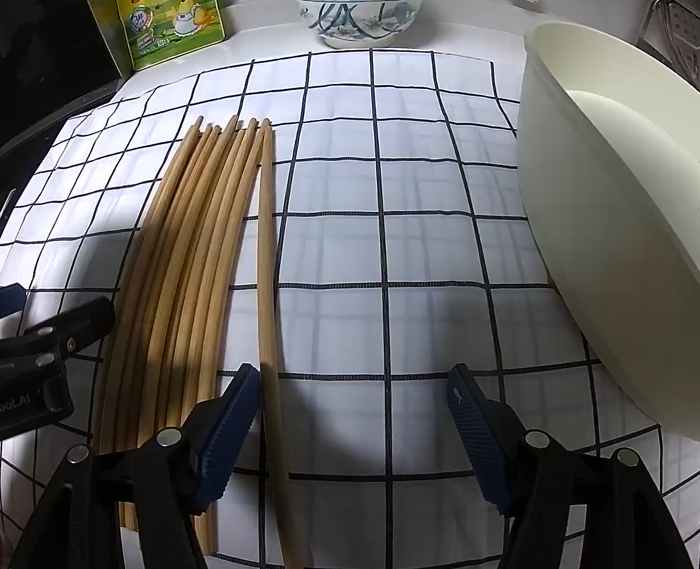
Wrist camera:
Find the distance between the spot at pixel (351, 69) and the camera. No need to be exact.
0.21 meters
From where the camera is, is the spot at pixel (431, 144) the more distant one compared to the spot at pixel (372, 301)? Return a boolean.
true
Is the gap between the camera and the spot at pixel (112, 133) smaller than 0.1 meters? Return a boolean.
false
